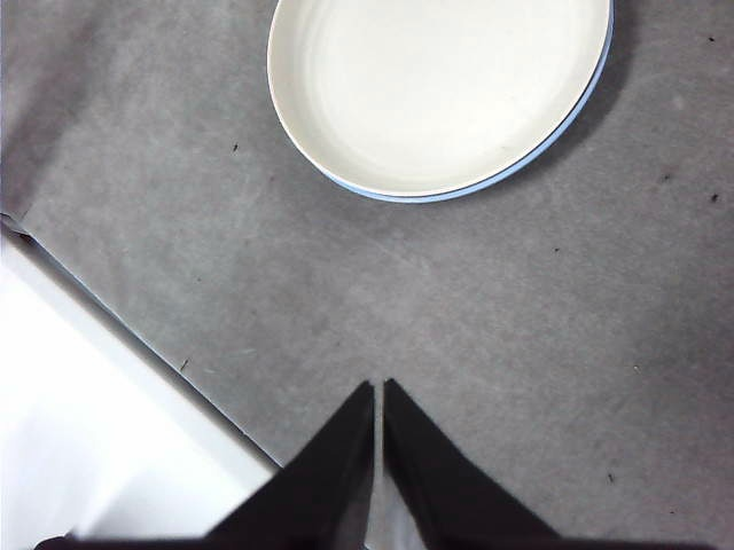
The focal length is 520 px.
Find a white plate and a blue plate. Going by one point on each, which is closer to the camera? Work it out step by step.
White plate: pixel (442, 86), depth ≈ 32.2 cm
Blue plate: pixel (574, 115), depth ≈ 26.7 cm
Comparison: 26.7 < 32.2
Closer to the camera: blue plate
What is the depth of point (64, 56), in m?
0.465
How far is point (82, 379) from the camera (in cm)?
37.9
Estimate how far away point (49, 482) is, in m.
0.371
